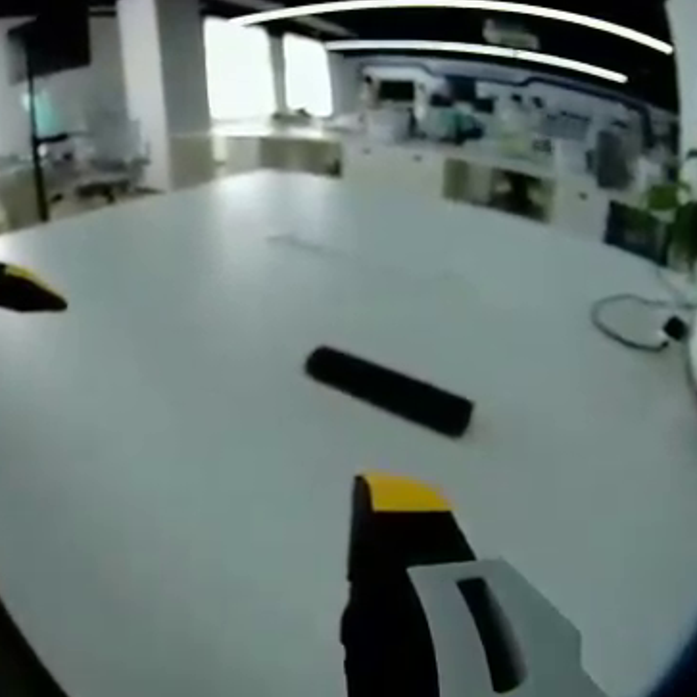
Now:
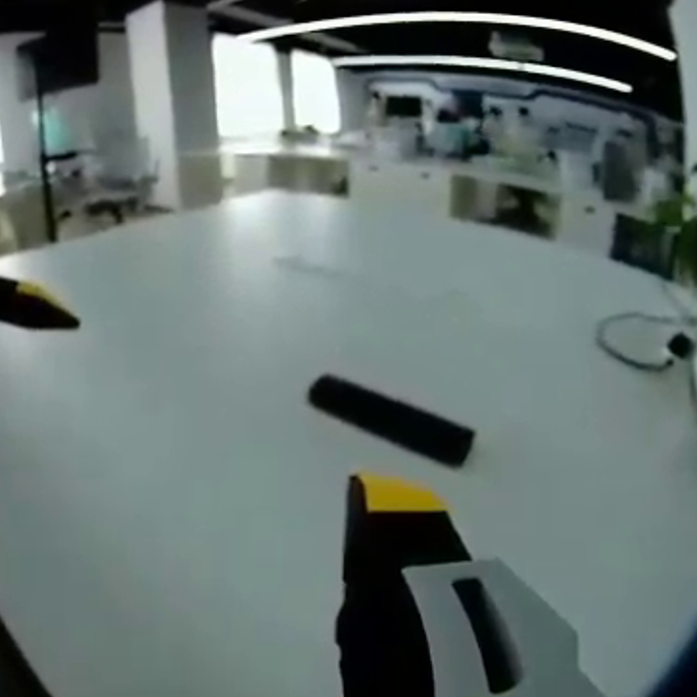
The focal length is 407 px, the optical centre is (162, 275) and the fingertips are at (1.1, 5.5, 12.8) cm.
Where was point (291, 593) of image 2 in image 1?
[293, 571]
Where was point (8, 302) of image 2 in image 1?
out of view
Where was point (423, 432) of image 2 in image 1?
[421, 403]
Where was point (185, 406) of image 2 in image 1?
[180, 381]
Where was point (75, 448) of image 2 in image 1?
[70, 427]
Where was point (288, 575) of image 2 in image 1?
[290, 551]
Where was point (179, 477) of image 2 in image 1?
[176, 453]
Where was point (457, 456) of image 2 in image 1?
[457, 427]
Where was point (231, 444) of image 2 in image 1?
[227, 418]
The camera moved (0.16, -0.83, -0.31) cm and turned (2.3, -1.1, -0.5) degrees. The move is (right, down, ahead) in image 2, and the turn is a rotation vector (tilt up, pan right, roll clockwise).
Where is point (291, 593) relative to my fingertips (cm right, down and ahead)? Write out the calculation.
In image 1: (293, 571)
Lens distortion: too large to triangulate
Depth by eye ≈ 16.3 cm
Right of the camera ≈ 7.0 cm
Down from the camera ≈ 17.3 cm
From the fingertips = (right, down, depth) − fingertips = (7.0, 17.3, 16.3) − (1.1, 5.5, 12.8) = (5.9, 11.8, 3.5) cm
Would closing now pinch that exact spot? no
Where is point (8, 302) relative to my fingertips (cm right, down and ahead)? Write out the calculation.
In image 1: out of view, so can't triangulate
Depth by eye ≈ 24.7 cm
Right of the camera ≈ -9.9 cm
Down from the camera ≈ 1.7 cm
From the fingertips = (right, down, depth) − fingertips = (-9.9, 1.7, 24.7) − (1.1, 5.5, 12.8) = (-11.0, -3.8, 11.9) cm
Would closing now pinch that exact spot? no
